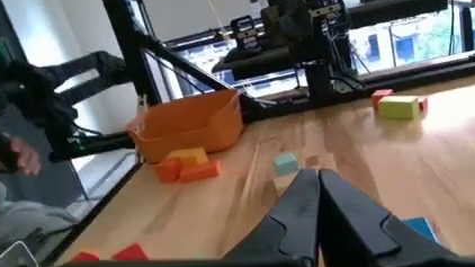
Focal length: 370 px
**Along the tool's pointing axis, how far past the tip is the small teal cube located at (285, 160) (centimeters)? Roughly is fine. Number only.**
35

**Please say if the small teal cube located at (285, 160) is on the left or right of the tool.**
left

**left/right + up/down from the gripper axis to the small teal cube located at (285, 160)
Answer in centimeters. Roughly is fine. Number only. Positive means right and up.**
[-1, -17]

